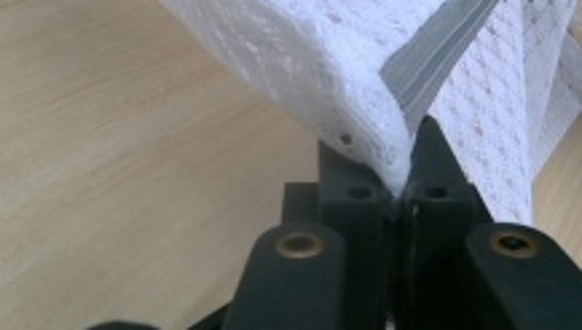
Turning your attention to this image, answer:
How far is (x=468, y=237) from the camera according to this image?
0.07 metres

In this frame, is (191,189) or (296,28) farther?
(191,189)

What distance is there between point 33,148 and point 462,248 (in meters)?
0.10

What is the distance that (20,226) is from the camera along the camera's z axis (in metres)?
0.12

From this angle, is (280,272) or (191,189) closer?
(280,272)

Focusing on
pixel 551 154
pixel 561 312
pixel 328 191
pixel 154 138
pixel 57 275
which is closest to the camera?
pixel 561 312

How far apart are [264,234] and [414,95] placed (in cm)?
3.7

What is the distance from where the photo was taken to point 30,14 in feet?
0.45

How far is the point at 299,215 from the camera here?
3.43 inches

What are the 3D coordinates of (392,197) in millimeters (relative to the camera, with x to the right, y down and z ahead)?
(15, 5, 86)

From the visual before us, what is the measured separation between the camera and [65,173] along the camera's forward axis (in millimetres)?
133

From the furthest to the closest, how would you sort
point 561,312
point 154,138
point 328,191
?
point 154,138, point 328,191, point 561,312

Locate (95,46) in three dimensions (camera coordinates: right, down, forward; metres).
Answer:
(-0.049, -0.030, 0.146)

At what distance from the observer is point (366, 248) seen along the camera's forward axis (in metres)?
0.08

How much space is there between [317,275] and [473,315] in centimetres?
2.1

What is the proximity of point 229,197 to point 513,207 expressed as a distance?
81 millimetres

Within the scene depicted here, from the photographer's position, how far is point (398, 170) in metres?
0.09

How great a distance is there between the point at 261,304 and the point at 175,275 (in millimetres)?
83

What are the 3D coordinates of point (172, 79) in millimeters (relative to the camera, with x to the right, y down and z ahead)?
(-31, -23, 157)

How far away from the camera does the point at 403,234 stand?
82 mm

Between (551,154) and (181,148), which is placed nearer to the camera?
(181,148)

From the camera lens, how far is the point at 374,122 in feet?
0.29

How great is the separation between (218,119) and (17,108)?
51mm
